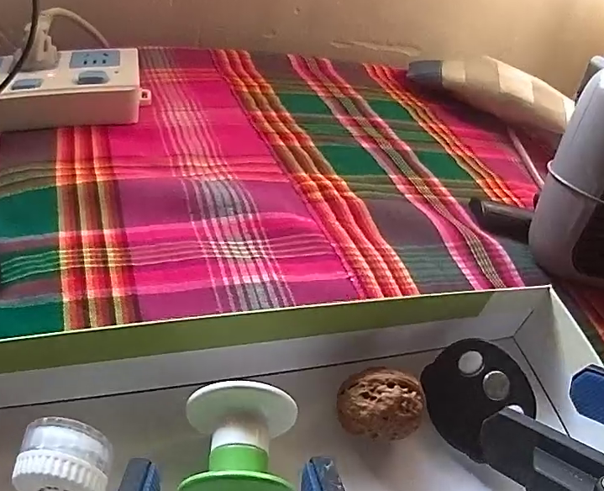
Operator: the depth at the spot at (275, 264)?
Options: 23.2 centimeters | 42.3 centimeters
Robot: 23.2 centimeters
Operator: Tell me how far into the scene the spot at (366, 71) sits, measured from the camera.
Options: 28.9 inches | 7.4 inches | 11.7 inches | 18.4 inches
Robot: 18.4 inches
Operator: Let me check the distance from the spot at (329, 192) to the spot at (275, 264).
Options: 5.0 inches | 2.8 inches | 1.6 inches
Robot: 2.8 inches
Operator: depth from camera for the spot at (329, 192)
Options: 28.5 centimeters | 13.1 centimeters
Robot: 28.5 centimeters
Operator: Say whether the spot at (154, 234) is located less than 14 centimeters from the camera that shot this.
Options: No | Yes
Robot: No
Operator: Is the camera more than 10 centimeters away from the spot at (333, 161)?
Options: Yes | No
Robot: Yes
